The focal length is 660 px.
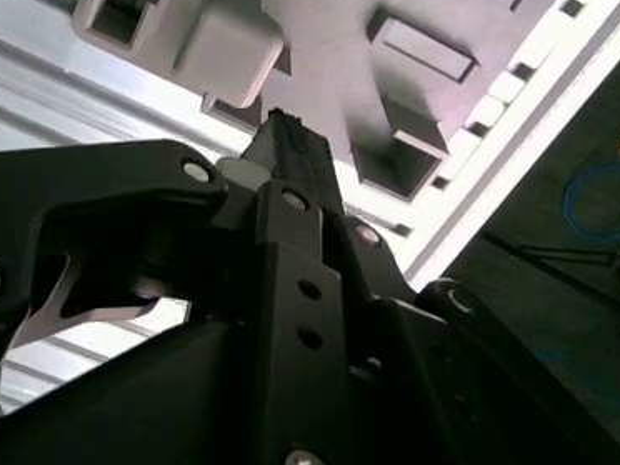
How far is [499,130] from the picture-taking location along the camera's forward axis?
0.391 metres

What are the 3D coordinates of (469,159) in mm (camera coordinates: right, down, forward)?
(93, -44, 401)

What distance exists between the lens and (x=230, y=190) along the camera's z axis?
0.125 m

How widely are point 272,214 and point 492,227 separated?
54.54 inches

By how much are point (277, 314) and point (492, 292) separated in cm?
151.3

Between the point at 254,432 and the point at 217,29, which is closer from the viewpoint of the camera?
the point at 254,432

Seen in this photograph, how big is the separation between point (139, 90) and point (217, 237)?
27.5cm

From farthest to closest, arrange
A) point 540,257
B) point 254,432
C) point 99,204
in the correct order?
point 540,257 > point 99,204 > point 254,432

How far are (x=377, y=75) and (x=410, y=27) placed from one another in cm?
3.3

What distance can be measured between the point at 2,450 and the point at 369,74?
0.323 m

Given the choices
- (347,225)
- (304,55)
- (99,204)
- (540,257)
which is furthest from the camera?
(540,257)

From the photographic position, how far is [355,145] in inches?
15.09

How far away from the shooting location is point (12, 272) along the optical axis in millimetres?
75

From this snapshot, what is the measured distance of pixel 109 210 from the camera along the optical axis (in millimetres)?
98

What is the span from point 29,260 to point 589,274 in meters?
1.530

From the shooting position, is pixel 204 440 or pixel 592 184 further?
pixel 592 184

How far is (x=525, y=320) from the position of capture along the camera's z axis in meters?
1.596

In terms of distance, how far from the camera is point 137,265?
0.361 feet

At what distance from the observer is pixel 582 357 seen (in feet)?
5.518

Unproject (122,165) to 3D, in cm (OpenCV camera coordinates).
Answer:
(-3.1, -1.1, 10.5)

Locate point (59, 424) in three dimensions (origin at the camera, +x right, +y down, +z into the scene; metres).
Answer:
(-0.025, 0.019, 0.064)

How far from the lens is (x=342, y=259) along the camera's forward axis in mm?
123

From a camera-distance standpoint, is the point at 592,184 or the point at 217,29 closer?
the point at 217,29
